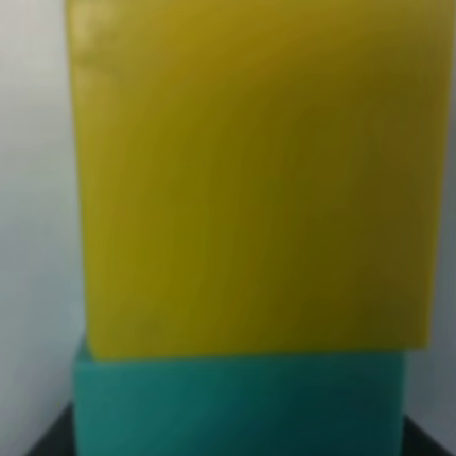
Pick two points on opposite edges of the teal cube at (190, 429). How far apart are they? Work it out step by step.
Actual span ≈ 4.4 cm
Edges: (74, 429), (400, 431)
Span in pixels = √((400 − 74)² + (431 − 429)²) = 326 px
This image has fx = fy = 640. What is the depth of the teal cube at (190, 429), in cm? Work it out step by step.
Distance = focal length × actual span ÷ span in pixels = 640 × 4.4 ÷ 326 = 8.6 cm
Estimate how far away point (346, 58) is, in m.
0.075
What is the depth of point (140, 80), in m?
0.076
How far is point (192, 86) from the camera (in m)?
0.076
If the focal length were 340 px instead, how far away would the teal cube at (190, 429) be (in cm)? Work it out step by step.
Distance = focal length × actual span ÷ span in pixels = 340 × 4.4 ÷ 326 = 4.6 cm
